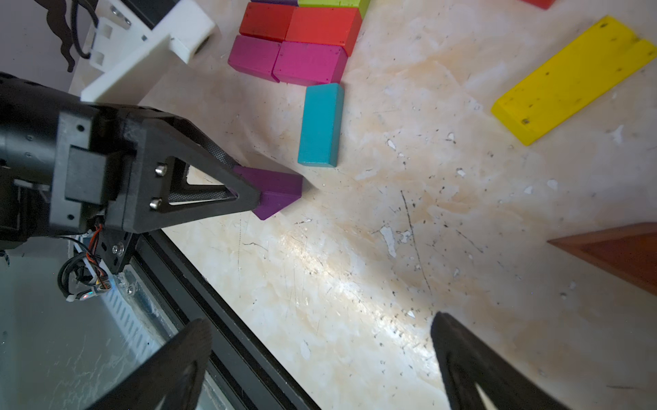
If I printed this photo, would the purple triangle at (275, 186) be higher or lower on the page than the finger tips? higher
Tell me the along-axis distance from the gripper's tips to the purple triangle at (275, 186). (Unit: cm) 10.7 centimetres
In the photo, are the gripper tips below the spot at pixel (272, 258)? yes
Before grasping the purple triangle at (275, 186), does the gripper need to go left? yes
